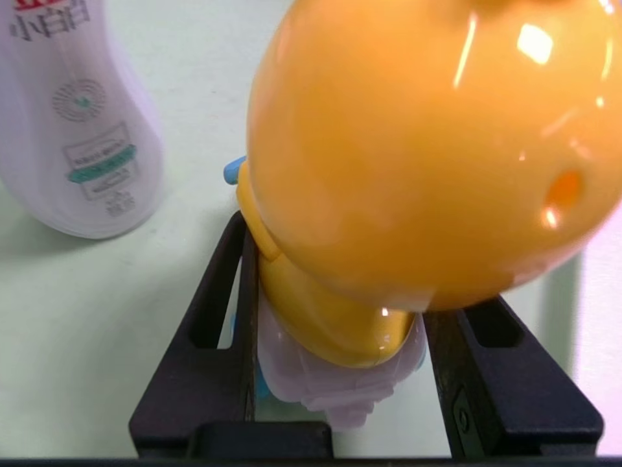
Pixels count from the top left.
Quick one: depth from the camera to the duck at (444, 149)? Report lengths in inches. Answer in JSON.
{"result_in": 2.6}
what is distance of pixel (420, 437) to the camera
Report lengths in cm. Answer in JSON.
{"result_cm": 13.1}
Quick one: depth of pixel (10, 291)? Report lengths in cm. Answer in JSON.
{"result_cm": 13.0}
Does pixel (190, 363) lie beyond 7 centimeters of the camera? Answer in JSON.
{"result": true}
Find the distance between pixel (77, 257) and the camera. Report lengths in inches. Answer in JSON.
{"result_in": 5.5}
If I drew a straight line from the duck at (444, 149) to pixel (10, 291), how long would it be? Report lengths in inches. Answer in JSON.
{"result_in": 5.4}
